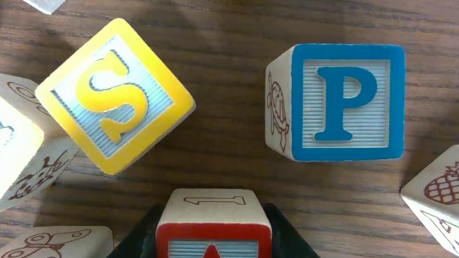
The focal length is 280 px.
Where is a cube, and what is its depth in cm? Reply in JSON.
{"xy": [335, 93], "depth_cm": 6.9}
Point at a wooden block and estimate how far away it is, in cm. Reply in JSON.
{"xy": [215, 230], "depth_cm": 6.9}
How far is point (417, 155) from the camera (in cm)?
10.1
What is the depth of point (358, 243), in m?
0.10
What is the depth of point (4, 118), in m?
0.07
